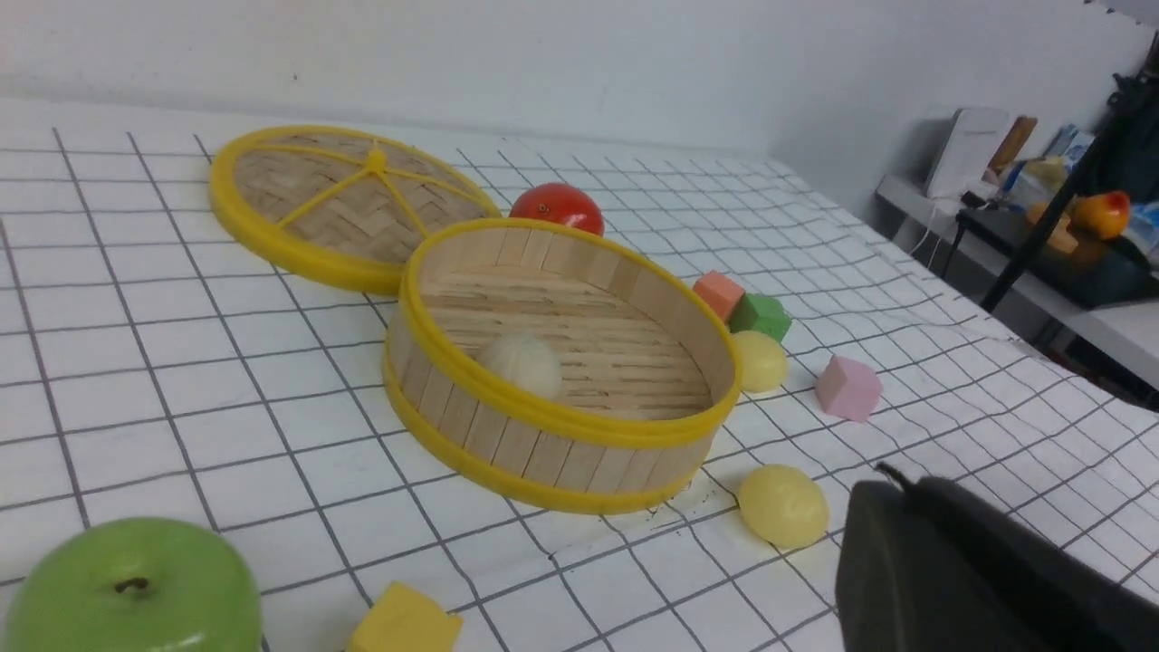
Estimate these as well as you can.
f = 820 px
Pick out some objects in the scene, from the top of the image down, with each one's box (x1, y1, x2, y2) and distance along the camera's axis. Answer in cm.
- round bamboo steamer basket: [209, 126, 500, 294]; 58.1 cm
- red ball: [510, 183, 604, 236]; 60.8 cm
- round bamboo steamer basket: [384, 219, 740, 513]; 53.1 cm
- orange block: [693, 271, 745, 322]; 65.0 cm
- green block: [729, 292, 792, 343]; 64.0 cm
- pale yellow ball: [733, 331, 788, 393]; 60.3 cm
- pink block: [815, 355, 883, 422]; 61.8 cm
- pale yellow ball: [738, 465, 829, 550]; 47.2 cm

